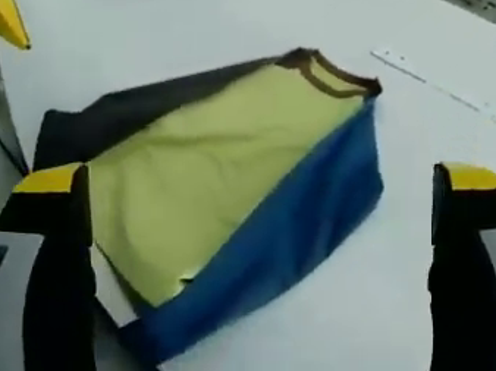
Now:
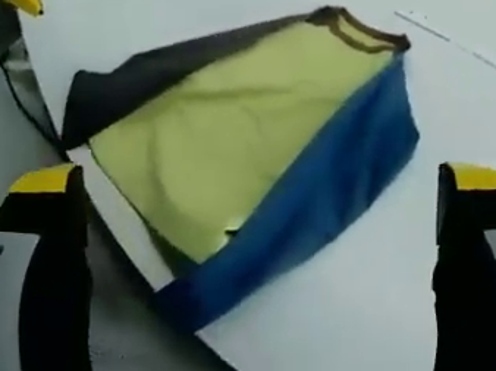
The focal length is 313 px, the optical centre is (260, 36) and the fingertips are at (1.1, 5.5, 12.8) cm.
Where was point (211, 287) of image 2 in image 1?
[168, 330]
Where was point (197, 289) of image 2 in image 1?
[154, 330]
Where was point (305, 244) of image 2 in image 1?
[264, 290]
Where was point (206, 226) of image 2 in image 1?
[164, 273]
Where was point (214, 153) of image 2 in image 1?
[178, 199]
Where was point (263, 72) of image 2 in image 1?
[231, 117]
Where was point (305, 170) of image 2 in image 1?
[267, 217]
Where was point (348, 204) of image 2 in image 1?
[308, 253]
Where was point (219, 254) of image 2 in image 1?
[175, 300]
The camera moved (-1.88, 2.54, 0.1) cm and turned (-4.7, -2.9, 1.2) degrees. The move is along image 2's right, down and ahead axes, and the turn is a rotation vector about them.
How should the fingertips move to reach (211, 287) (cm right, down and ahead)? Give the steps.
Same point in image 1: (168, 330)
Lens distortion: too large to triangulate
Depth ≈ 15.0 cm
Right of the camera ≈ -3.1 cm
Down from the camera ≈ 16.0 cm
Offset = (right, down, depth) - fingertips = (-3.1, 16.0, 15.0) - (1.1, 5.5, 12.8) = (-4.2, 10.5, 2.2) cm
Between the fingers? no
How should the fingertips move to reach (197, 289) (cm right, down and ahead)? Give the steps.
Same point in image 1: (154, 330)
Lens distortion: too large to triangulate
Depth ≈ 14.6 cm
Right of the camera ≈ -4.0 cm
Down from the camera ≈ 15.9 cm
Offset = (right, down, depth) - fingertips = (-4.0, 15.9, 14.6) - (1.1, 5.5, 12.8) = (-5.1, 10.4, 1.8) cm
Between the fingers? no
